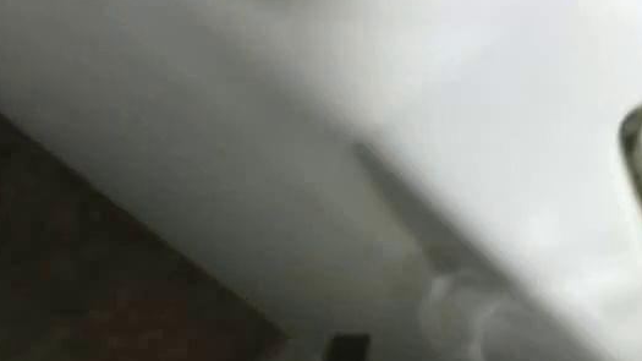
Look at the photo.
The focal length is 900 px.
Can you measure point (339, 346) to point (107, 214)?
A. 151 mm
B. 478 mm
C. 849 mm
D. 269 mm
C.
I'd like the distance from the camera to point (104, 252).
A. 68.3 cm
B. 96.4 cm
B.
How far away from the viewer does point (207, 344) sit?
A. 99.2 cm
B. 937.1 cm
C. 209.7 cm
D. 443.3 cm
A.
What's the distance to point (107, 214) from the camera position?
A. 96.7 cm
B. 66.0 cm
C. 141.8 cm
A.
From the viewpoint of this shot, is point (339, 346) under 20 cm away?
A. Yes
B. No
A.
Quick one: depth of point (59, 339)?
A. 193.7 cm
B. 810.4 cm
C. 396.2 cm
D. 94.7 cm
D.
